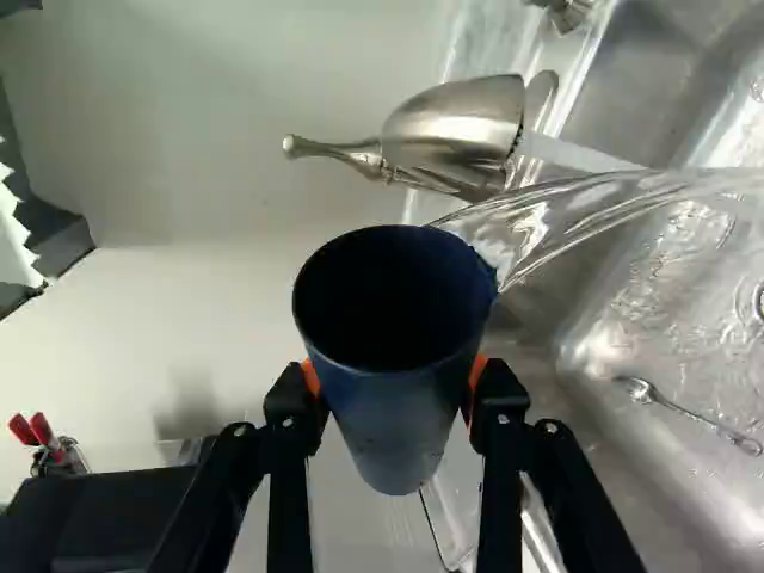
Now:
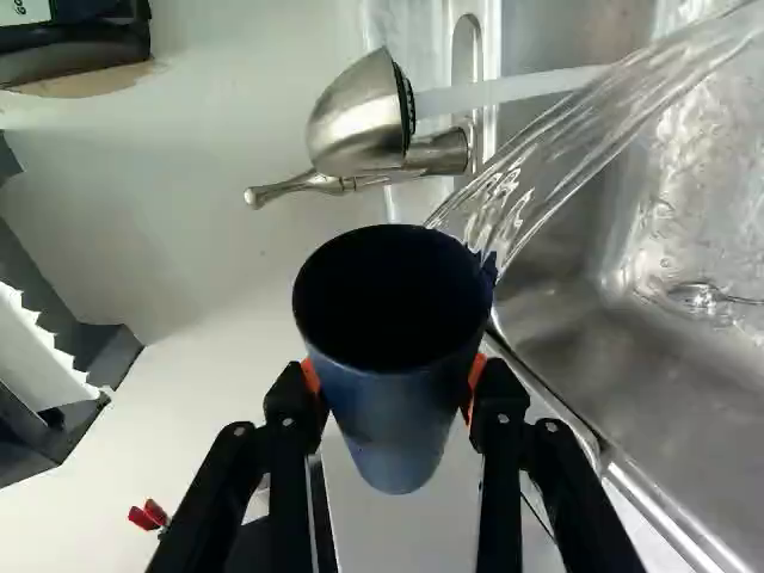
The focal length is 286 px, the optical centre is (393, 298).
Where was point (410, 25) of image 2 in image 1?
[493, 54]
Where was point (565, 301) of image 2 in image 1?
[525, 353]
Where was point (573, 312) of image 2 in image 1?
[531, 366]
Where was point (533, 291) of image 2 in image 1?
[503, 336]
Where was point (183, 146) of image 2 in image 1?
[229, 61]
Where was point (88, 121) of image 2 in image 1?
out of view
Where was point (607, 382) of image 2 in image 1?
hidden
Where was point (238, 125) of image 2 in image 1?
[295, 67]
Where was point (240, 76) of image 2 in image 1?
[318, 21]
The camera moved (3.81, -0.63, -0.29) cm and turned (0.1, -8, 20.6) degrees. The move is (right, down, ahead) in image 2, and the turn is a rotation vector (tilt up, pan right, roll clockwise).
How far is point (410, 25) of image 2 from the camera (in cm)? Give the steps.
Same point in image 1: (493, 54)
Lens distortion: small
Corrected for the turn = (493, 54) rotated by (-0.1, 8, -20.6) degrees = (441, 18)
Shift in x = 441 − 410 = 31 px
Pixels from centre = 441 − 393 = 48 px
Depth = (focal length × move right − pixels from centre × move ahead) ÷ shift = (286 × 3.81 − 48 × (-0.29)) ÷ 31 = (1089.66 − (-13.92)) ÷ 31 = 1103.58 ÷ 31 = 35.6 cm
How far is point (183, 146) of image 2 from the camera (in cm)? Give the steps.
Same point in image 1: (229, 61)
Lens distortion: small
Corrected for the turn = (229, 61) rotated by (-0.1, 8, -20.6) degrees = (213, 141)
Shift in x = 213 − 183 = 30 px
Pixels from centre = 213 − 393 = -180 px
Depth = (focal length × move right − pixels from centre × move ahead) ÷ shift = (286 × 3.81 − (-180) × (-0.29)) ÷ 30 = (1089.66 − 52.2) ÷ 30 = 1037.46 ÷ 30 = 34.6 cm
